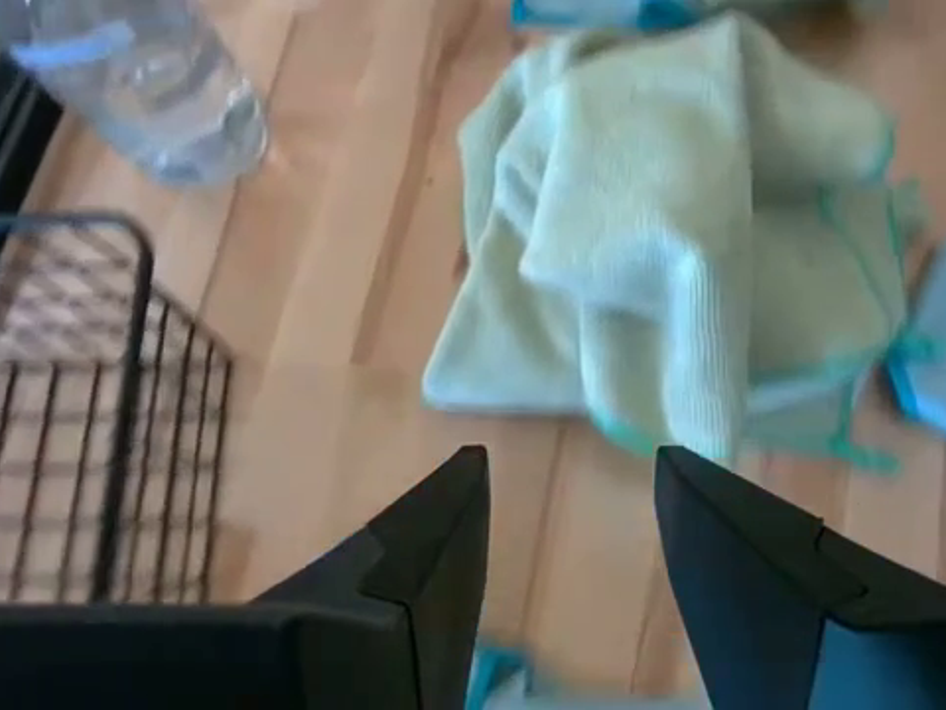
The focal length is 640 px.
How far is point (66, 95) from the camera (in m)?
0.297
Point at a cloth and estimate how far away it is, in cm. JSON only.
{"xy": [688, 225], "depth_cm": 22.2}
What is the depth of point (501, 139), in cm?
30.8
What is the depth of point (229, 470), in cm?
33.7
